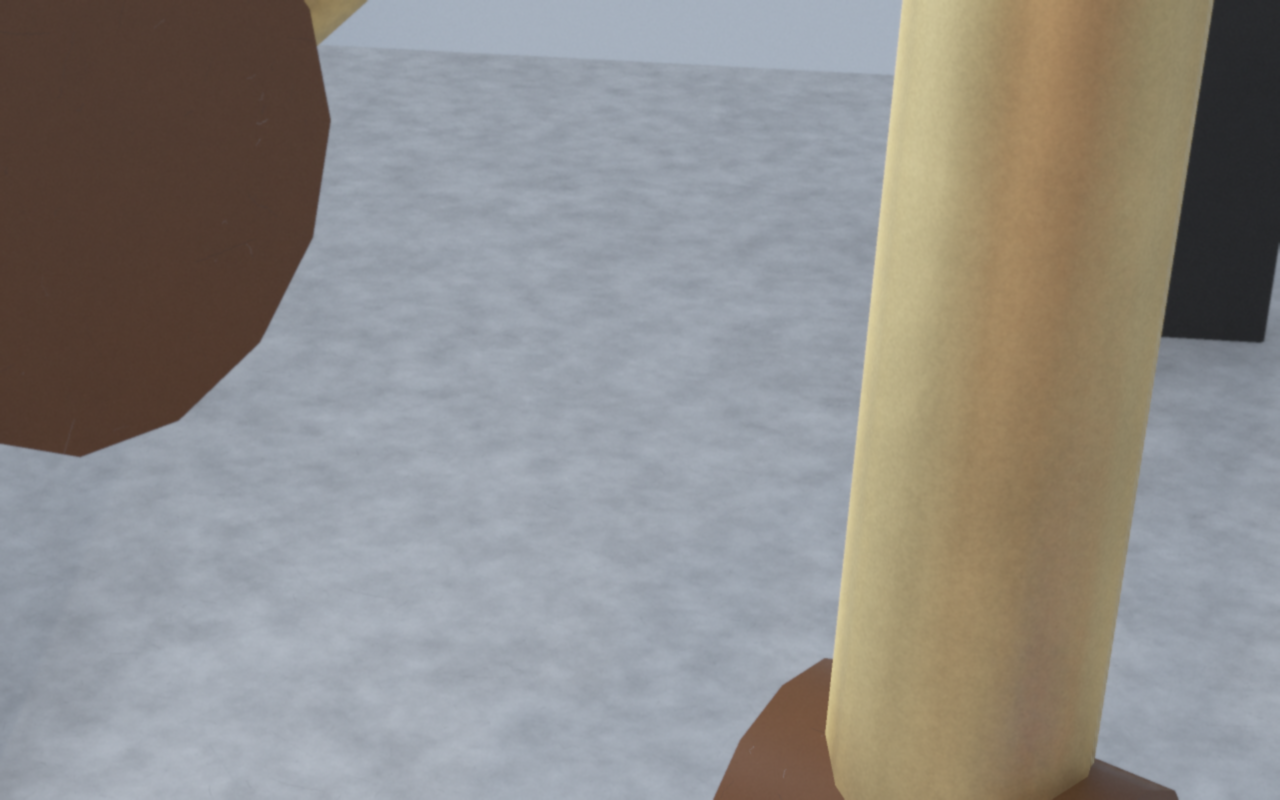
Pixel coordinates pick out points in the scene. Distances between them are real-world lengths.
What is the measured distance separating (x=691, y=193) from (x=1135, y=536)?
1408 millimetres

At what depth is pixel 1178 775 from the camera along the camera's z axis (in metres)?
2.30

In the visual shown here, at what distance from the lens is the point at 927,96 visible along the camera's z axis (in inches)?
12.88

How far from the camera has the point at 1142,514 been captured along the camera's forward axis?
2857 millimetres

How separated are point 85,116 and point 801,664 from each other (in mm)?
2293

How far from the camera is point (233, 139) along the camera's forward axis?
0.23 metres

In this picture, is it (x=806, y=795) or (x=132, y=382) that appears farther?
(x=806, y=795)

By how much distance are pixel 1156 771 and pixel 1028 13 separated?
6.866 feet

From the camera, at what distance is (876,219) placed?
3.89 meters

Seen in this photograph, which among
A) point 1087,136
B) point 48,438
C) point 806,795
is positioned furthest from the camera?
point 806,795

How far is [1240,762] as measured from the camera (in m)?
2.33

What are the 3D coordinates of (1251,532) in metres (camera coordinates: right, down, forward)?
(0.767, 0.166, 2.821)

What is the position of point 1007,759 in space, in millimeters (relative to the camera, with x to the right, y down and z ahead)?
(58, 57, 355)

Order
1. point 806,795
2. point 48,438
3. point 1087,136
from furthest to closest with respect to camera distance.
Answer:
point 806,795
point 1087,136
point 48,438

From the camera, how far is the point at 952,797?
35.8cm

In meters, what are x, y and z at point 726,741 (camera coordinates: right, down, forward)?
(0.090, 0.353, 2.327)

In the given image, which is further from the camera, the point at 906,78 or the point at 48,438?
the point at 906,78

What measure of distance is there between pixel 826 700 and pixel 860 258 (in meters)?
3.35

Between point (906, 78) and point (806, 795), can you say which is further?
point (806, 795)

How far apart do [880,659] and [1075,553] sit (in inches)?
1.42

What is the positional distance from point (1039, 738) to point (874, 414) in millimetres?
58

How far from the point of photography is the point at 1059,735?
14.05 inches

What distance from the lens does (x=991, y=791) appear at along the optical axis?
0.36 metres
